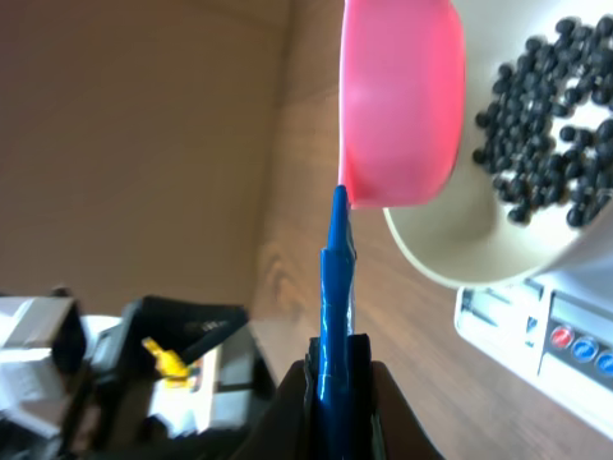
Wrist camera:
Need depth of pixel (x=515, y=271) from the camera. 7.3 inches.
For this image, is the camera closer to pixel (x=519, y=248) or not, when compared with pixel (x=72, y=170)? Yes.
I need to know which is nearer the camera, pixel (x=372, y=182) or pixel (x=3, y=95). Pixel (x=372, y=182).
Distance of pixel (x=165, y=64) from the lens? 32.9 inches.
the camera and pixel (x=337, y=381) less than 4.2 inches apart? Yes.
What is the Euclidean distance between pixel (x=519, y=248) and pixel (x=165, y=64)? 31.8 inches.
